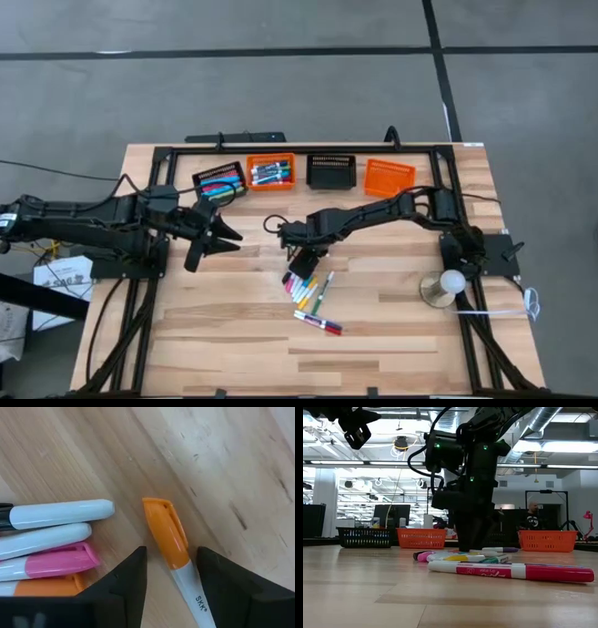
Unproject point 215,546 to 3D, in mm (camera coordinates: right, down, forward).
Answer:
(35, 15, 101)

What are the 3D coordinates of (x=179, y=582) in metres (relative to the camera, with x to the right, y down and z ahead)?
(0.016, 0.033, 0.100)

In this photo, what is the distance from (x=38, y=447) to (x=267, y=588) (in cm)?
11.1

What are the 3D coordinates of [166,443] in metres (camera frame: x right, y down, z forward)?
(0.009, -0.035, 0.093)

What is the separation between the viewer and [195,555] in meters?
0.103

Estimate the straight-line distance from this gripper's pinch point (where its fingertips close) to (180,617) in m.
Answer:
0.037

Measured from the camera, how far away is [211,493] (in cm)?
9.6

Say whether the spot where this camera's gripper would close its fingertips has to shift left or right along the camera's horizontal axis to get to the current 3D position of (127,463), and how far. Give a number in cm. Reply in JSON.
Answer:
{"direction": "left", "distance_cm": 2.3}

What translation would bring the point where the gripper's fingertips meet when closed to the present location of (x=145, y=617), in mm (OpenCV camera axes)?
(-15, 37, 2)

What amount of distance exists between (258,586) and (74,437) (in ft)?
0.320

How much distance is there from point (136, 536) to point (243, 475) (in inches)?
2.35

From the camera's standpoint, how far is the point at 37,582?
10.2 cm

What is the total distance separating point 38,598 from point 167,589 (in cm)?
8.0

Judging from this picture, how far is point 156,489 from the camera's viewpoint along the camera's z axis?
0.097 meters

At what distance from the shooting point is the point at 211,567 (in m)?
0.085

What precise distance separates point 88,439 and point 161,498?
0.044 metres

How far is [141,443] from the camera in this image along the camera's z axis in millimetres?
93

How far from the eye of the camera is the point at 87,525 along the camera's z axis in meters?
0.100

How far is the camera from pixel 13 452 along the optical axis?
0.098 meters

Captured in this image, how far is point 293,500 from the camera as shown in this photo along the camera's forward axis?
9.4 cm

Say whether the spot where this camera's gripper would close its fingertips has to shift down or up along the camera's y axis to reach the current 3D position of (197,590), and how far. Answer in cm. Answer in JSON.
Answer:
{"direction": "down", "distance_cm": 1.8}

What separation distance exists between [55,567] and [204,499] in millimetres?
80
